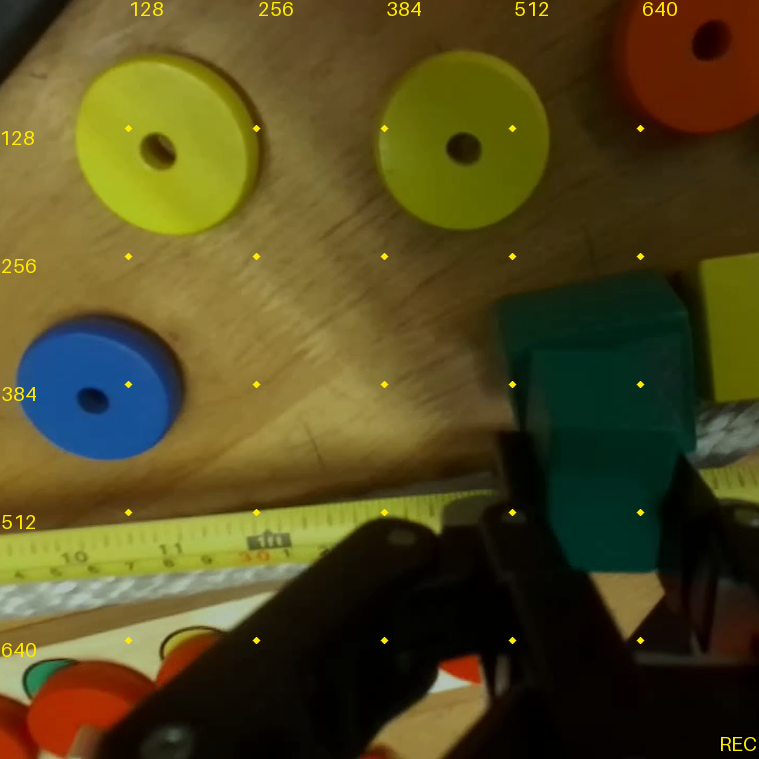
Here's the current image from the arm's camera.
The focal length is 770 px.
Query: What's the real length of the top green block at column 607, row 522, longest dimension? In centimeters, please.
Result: 4 centimeters
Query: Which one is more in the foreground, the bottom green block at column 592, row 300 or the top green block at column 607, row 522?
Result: The top green block
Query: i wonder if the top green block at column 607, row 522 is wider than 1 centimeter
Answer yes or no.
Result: Yes
